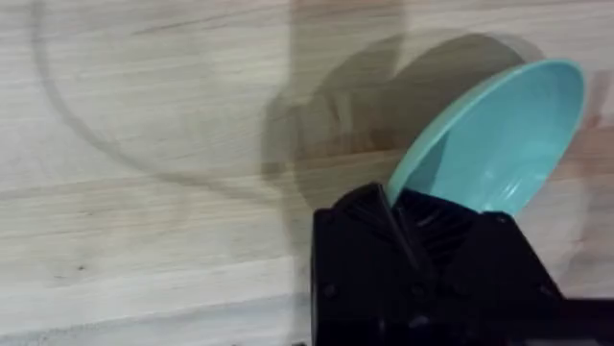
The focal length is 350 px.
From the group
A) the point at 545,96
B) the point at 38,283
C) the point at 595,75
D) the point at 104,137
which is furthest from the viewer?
the point at 38,283

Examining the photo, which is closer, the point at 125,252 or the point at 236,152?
the point at 236,152

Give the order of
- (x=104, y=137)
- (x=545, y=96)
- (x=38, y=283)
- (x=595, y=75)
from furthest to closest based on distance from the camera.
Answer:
1. (x=38, y=283)
2. (x=595, y=75)
3. (x=104, y=137)
4. (x=545, y=96)

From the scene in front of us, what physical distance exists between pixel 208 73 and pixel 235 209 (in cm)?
10.2

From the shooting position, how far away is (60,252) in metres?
0.27

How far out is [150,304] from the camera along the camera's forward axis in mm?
303

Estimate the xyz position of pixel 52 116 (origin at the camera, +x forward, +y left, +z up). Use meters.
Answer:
(0.223, 0.161, 0.038)

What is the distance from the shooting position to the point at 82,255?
272 mm

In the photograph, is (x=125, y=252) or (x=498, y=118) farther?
(x=125, y=252)

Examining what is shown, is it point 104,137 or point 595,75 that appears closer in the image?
point 104,137

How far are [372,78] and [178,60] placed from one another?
4.97 inches

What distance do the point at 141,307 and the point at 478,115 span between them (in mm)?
300

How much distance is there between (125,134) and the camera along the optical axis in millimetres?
233

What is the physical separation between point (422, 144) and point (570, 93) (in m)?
0.09

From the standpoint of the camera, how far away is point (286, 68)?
228 mm

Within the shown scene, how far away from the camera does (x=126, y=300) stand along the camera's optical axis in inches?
11.70

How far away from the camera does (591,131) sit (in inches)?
11.03

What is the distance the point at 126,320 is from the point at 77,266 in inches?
2.68

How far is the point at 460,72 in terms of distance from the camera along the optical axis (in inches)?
9.60

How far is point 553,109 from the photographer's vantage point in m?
0.20

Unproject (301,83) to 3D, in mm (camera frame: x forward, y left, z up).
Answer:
(233, 2, 62)

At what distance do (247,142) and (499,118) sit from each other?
15.9cm

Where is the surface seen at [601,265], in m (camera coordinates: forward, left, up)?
(0.355, -0.302, -0.091)
